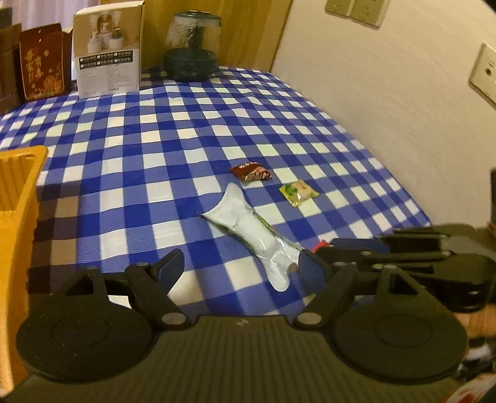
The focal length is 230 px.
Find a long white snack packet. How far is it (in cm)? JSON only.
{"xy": [248, 229], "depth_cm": 22.5}
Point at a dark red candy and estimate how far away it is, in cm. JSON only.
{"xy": [251, 171], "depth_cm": 27.8}
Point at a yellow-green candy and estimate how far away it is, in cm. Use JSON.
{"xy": [298, 193], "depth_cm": 27.2}
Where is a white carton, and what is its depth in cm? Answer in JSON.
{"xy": [108, 50], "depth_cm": 31.3}
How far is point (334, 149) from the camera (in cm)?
39.4
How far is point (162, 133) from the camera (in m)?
0.318
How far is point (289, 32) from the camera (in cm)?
54.8
